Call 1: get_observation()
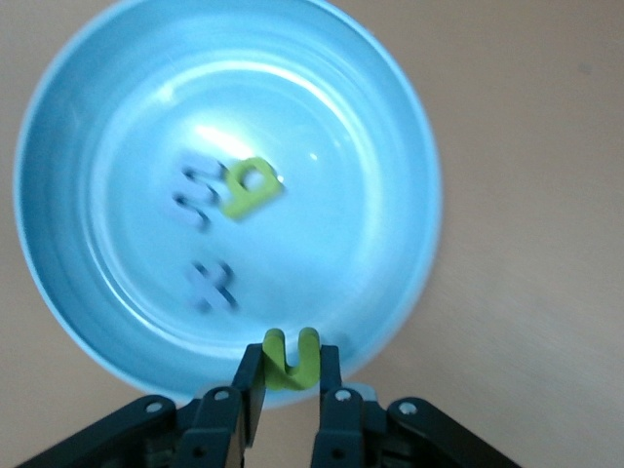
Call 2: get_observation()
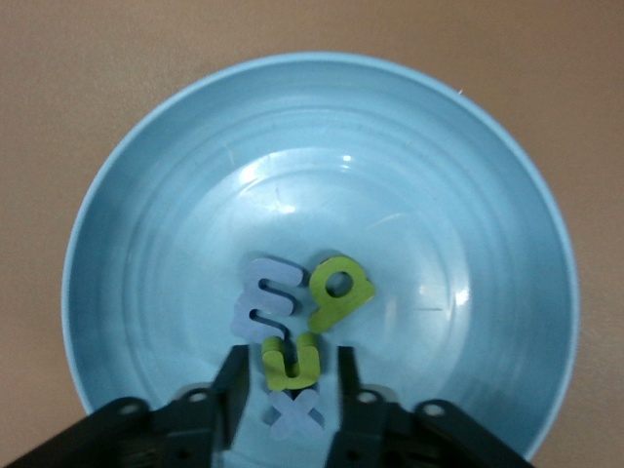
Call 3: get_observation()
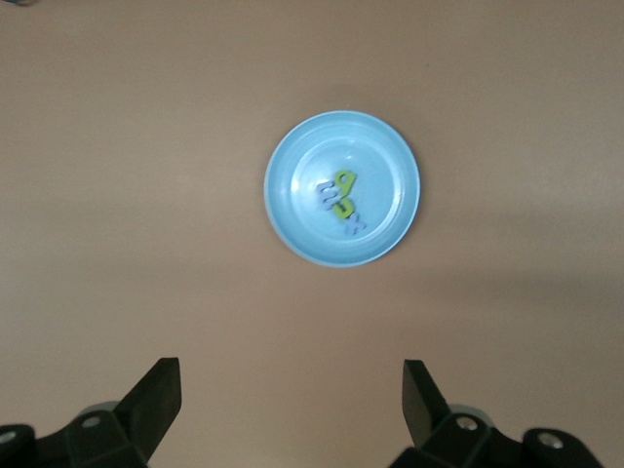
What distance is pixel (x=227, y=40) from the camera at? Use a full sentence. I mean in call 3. The distance between the lens and pixel (x=227, y=40) is 20.2 inches.
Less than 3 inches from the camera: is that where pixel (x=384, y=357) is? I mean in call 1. No
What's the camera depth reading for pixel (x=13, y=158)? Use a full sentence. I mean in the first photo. Pixel (x=13, y=158) lies at roughly 8.1 inches from the camera.
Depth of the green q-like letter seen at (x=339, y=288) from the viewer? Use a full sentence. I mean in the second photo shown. The camera's distance to the green q-like letter seen at (x=339, y=288) comes out to 6.5 inches.
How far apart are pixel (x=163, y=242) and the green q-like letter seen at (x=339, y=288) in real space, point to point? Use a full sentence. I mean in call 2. The estimated distance from the green q-like letter seen at (x=339, y=288) to pixel (x=163, y=242) is 3.1 inches.
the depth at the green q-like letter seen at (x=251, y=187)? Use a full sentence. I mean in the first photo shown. The range from the camera to the green q-like letter seen at (x=251, y=187) is 7.6 inches.
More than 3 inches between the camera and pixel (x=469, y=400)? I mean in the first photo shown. Yes
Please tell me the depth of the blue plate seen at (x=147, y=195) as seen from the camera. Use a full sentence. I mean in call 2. The image puts the blue plate seen at (x=147, y=195) at a depth of 6.2 inches.
